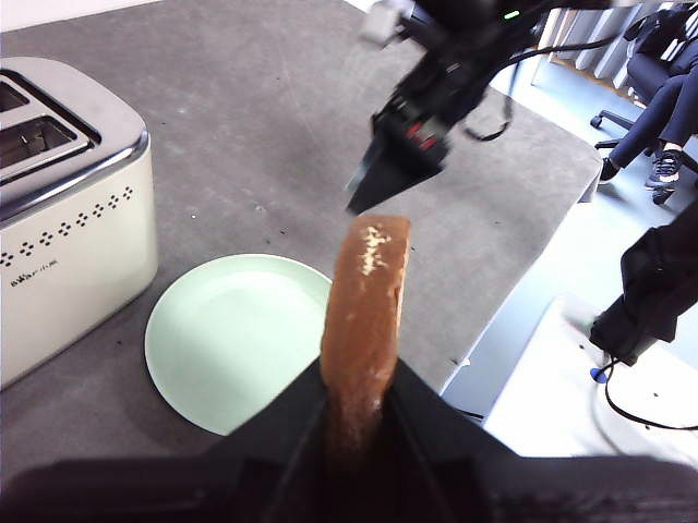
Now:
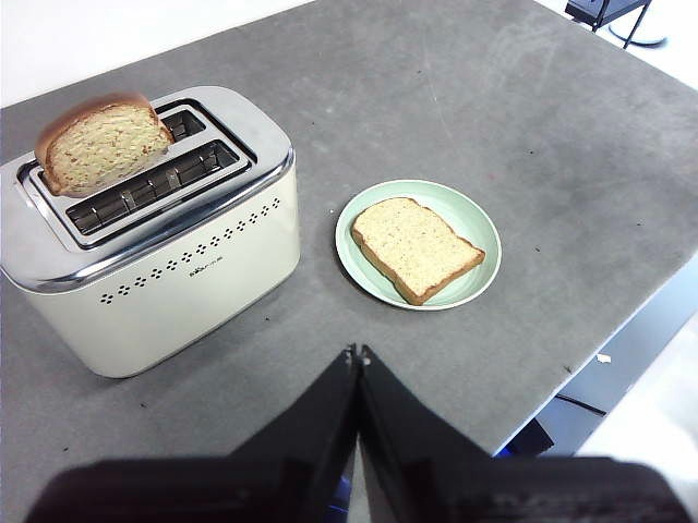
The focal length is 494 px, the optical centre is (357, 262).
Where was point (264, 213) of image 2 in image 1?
[112, 204]
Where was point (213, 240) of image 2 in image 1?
[43, 237]
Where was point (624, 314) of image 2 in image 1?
[496, 304]
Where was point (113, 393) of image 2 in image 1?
out of view
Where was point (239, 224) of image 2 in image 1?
[79, 218]
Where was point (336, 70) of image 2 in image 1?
[187, 71]
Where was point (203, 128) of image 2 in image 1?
[25, 102]
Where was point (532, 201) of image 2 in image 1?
[402, 203]
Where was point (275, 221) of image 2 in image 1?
[127, 216]
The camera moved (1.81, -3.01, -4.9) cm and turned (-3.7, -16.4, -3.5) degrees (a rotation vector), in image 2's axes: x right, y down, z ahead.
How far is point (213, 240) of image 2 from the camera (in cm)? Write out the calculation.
In image 1: (43, 237)
Lens distortion: small
Corrected for the turn = (43, 237) rotated by (3.7, 16.4, 3.5) degrees = (216, 197)
Shift in y = 197 - 240 = -43 px
Pixels from centre = 197 - 262 = -65 px
Depth = (focal length * move down - pixels from centre * move ahead) / shift = (494 * (-3.01) - (-65) * (-4.9)) / (-43) = (-1486.94 - 318.5) / (-43) = -1805.44 / (-43) = 42.0 cm
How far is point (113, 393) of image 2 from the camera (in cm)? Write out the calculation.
In image 1: out of view, so can't triangulate
Estimated depth ≈ 48.9 cm
